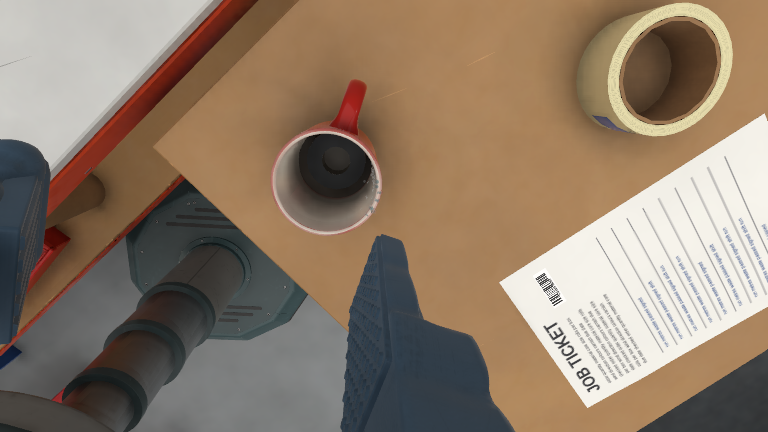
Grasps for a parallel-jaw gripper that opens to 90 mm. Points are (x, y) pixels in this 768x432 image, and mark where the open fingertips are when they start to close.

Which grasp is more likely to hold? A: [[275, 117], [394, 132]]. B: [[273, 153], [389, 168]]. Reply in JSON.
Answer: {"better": "B", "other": "slips"}

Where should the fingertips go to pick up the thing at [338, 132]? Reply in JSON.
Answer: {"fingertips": [[275, 152], [382, 197]]}

